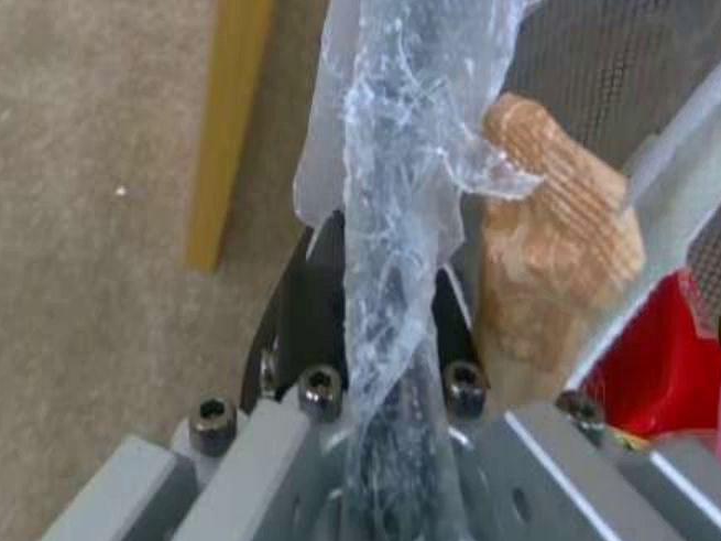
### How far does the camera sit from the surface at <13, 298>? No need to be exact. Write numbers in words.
thirty-four centimetres

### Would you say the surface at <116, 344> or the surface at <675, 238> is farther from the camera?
the surface at <116, 344>

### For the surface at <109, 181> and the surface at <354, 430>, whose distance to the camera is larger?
the surface at <109, 181>

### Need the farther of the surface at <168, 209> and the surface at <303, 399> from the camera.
the surface at <168, 209>

